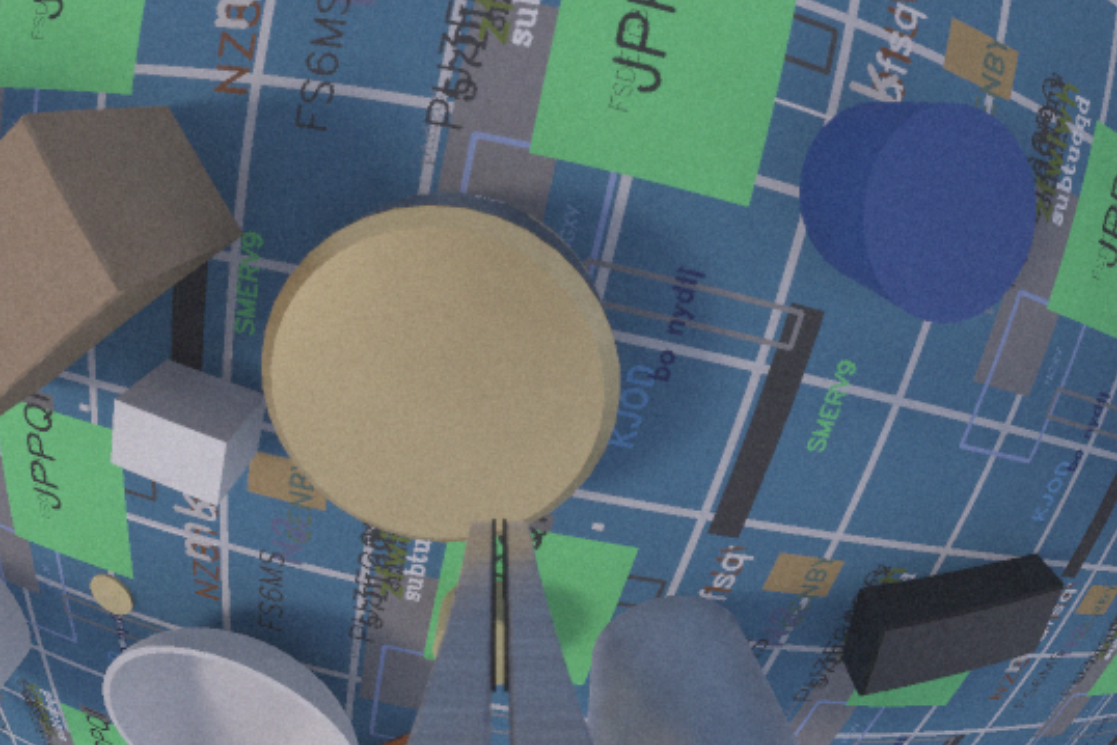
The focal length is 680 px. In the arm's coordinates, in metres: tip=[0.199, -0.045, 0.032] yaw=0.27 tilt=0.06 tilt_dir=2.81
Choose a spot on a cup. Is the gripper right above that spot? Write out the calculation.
Cup: at (702, 743)
Spot straight below the gripper: (510, 410)
Error right in the picture: about 0.049 m
Error up in the picture: about -0.077 m
Picture right, in the arm's axes = (cos(yaw), sin(yaw)) = (cos(0.27), sin(0.27)) = (0.964, 0.267)
Picture up, in the arm's axes = (-sin(yaw), cos(yaw)) = (-0.267, 0.964)
Move = error right * picture right + error up * picture up = 0.049 * (0.964, 0.267) + (-0.077) * (-0.267, 0.964) = (0.068, -0.061) m
Goal = tip + move = (0.199, -0.045) + (0.068, -0.061) = (0.267, -0.106) m
Length of the move = sqrt(0.068^2 + (-0.061)^2) = 0.091 m
Lined up (within 0.02 m)? 0.091 >= 0.02, so no
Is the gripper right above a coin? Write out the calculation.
Coin: at (113, 594)
Spot straight below the gripper: (510, 410)
Error right in the picture: about -0.155 m
Error up in the picture: about -0.098 m
Picture right, in the arm's axes = (cos(yaw), sin(yaw)) = (cos(0.27), sin(0.27)) = (0.964, 0.267)
Picture up, in the arm's axes = (-sin(yaw), cos(yaw)) = (-0.267, 0.964)
Move = error right * picture right + error up * picture up = -0.155 * (0.964, 0.267) + (-0.098) * (-0.267, 0.964) = (-0.123, -0.136) m
Goal = tip + move = (0.199, -0.045) + (-0.123, -0.136) = (0.076, -0.181) m
Length of the move = sqrt((-0.123)^2 + (-0.136)^2) = 0.183 m
Lined up (within 0.02 m)? 0.183 >= 0.02, so no
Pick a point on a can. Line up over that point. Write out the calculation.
Can: at (443, 368)
Spot straight below the gripper: (510, 410)
Error right in the picture: about -0.015 m
Error up in the picture: about 0.010 m
Picture right, in the arm's axes = (cos(yaw), sin(yaw)) = (cos(0.27), sin(0.27)) = (0.964, 0.267)
Picture up, in the arm's axes = (-sin(yaw), cos(yaw)) = (-0.267, 0.964)
Move = error right * picture right + error up * picture up = -0.015 * (0.964, 0.267) + 0.010 * (-0.267, 0.964) = (-0.017, 0.006) m
Goal = tip + move = (0.199, -0.045) + (-0.017, 0.006) = (0.182, -0.039) m
Length of the move = sqrt((-0.017)^2 + 0.006^2) = 0.018 m
Lined up to begin with (within 0.02 m)? 0.018 < 0.02, so yes
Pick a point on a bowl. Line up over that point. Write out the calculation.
Bowl: at (235, 723)
Spot straight below the gripper: (510, 410)
Error right in the picture: about -0.116 m
Error up in the picture: about -0.163 m
Picture right, in the arm's axes = (cos(yaw), sin(yaw)) = (cos(0.27), sin(0.27)) = (0.964, 0.267)
Picture up, in the arm's axes = (-sin(yaw), cos(yaw)) = (-0.267, 0.964)
Move = error right * picture right + error up * picture up = -0.116 * (0.964, 0.267) + (-0.163) * (-0.267, 0.964) = (-0.068, -0.188) m
Goal = tip + move = (0.199, -0.045) + (-0.068, -0.188) = (0.131, -0.233) m
Length of the move = sqrt((-0.068)^2 + (-0.188)^2) = 0.200 m
Lined up to begin with (within 0.02 m)? 0.200 >= 0.02, so no
